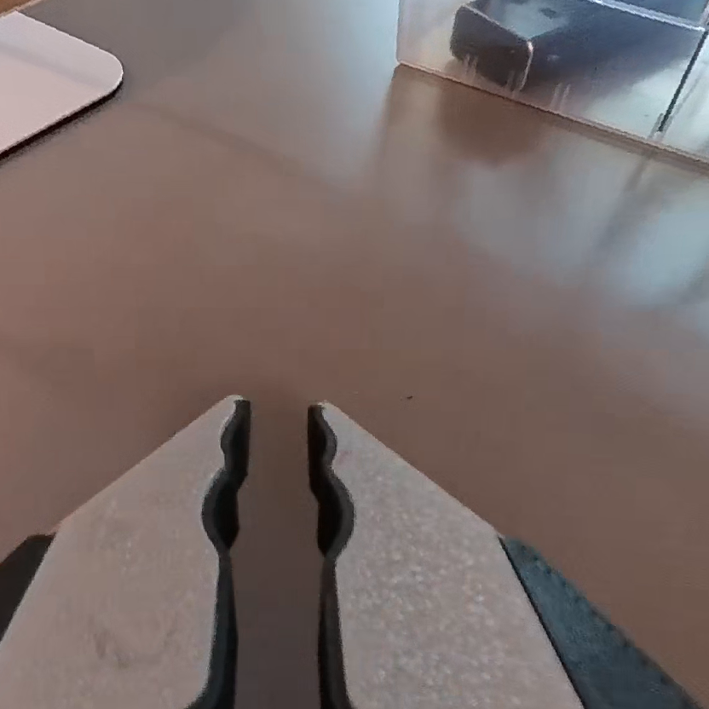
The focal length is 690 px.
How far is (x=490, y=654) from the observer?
75 millimetres

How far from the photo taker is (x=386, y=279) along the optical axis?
10.72 inches

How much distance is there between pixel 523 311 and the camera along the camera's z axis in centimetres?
26.7

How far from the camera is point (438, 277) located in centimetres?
27.5

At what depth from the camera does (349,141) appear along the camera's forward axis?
0.336 m
